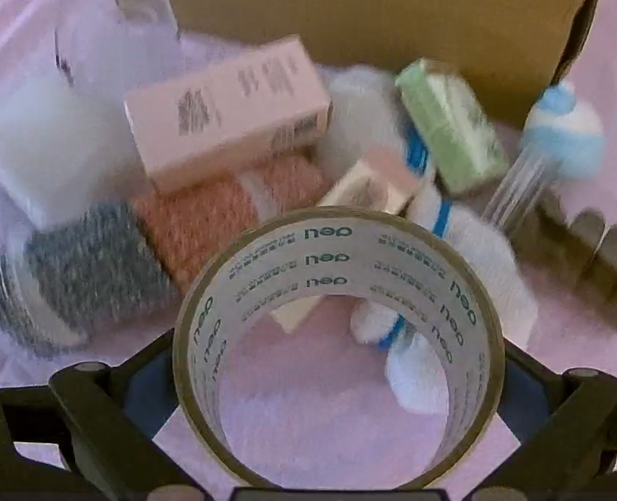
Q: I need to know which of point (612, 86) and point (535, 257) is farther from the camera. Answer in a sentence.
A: My answer is point (612, 86).
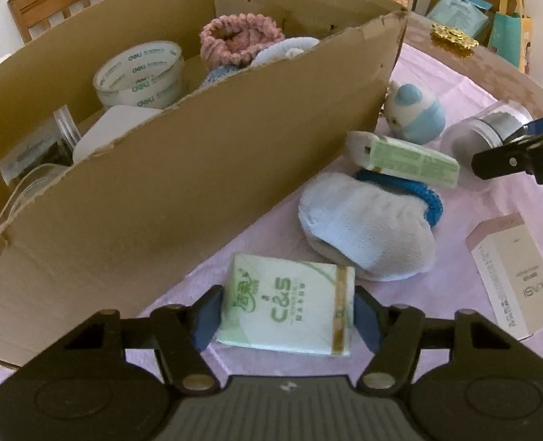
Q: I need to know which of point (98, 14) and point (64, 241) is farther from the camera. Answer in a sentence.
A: My answer is point (98, 14).
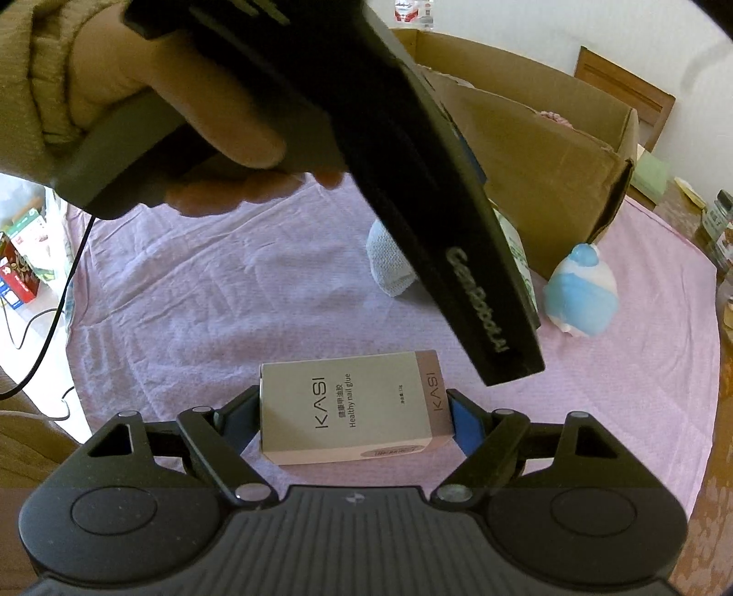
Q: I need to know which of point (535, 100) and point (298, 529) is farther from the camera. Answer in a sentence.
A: My answer is point (535, 100).
